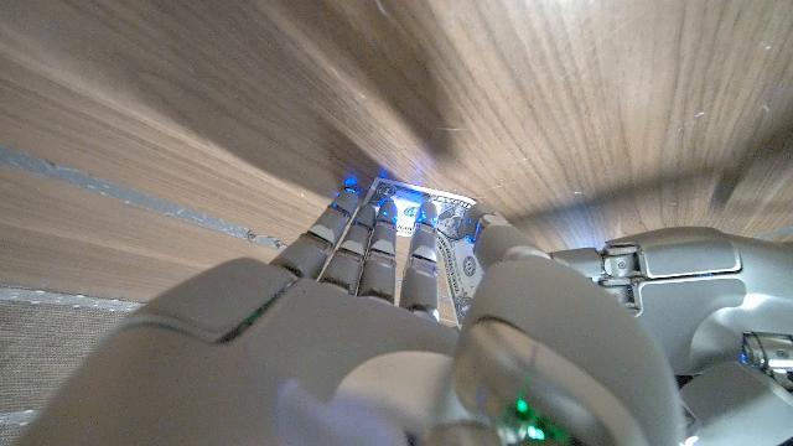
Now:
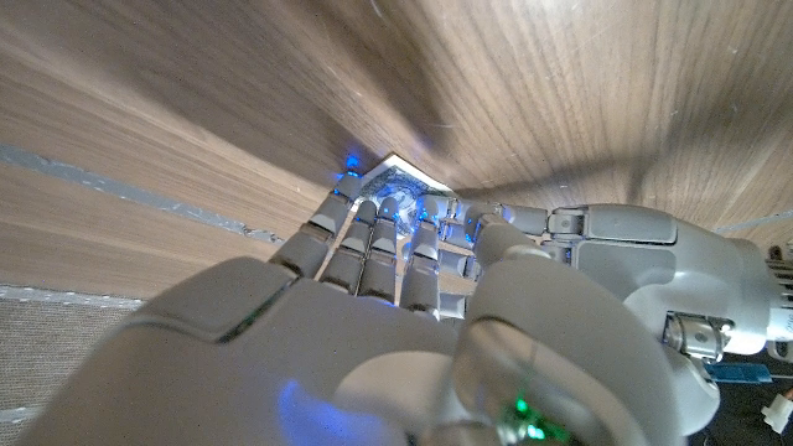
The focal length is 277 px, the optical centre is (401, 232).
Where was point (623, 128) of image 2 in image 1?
[643, 131]
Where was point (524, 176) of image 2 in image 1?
[537, 182]
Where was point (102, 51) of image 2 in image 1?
[100, 53]
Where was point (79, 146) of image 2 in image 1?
[83, 151]
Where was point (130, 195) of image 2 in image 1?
[135, 199]
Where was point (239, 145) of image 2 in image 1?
[241, 149]
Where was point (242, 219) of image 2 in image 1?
[246, 224]
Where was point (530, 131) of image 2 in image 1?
[543, 135]
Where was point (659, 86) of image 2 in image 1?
[684, 85]
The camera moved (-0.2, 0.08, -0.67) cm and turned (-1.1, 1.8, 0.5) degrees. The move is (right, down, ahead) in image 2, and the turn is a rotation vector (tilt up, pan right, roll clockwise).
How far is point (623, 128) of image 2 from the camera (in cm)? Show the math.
In image 1: (643, 131)
Lens distortion: small
With the camera's turn undone = (643, 131) rotated by (1.1, -1.8, -0.5) degrees = (629, 126)
Parallax in x = 629 - 623 = 6 px, too small to triangulate
Estimated depth ≈ 16.8 cm
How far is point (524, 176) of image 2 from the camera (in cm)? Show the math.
In image 1: (537, 182)
Lens distortion: small
With the camera's turn undone = (537, 182) rotated by (1.1, -1.8, -0.5) degrees = (526, 176)
Parallax in x = 526 - 524 = 2 px, too small to triangulate
Estimated depth ≈ 20.1 cm
